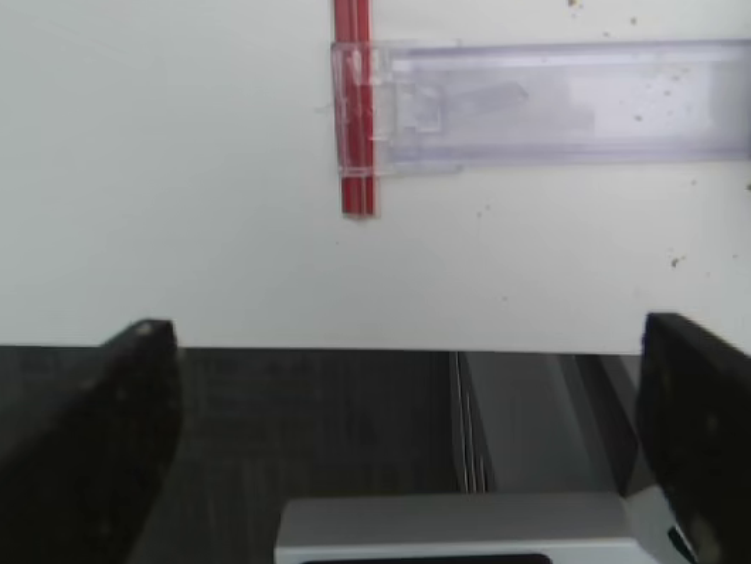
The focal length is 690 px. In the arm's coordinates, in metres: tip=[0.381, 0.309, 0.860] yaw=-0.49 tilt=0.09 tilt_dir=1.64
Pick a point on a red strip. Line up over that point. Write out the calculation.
Red strip: at (350, 55)
Going straight down, the gripper lands at: (419, 200)
Error right in the picture ≈ -0.020 m
Error up in the picture ≈ 0.045 m
Picture right, in the arm's axes = (cos(yaw), sin(yaw)) = (cos(-0.49), sin(-0.49)) = (0.882, -0.471)
Picture up, in the arm's axes = (-sin(yaw), cos(yaw)) = (0.471, 0.882)
Move = error right × picture right + error up × picture up = -0.020 × (0.882, -0.471) + 0.045 × (0.471, 0.882) = (0.004, 0.049) m
Goal = tip + move = (0.381, 0.309) + (0.004, 0.049) = (0.385, 0.358) m
Distance to move = √(0.004² + 0.049²) = 0.049 m
Already lined up (within 0.02 m)? 0.049 ≥ 0.02, so no
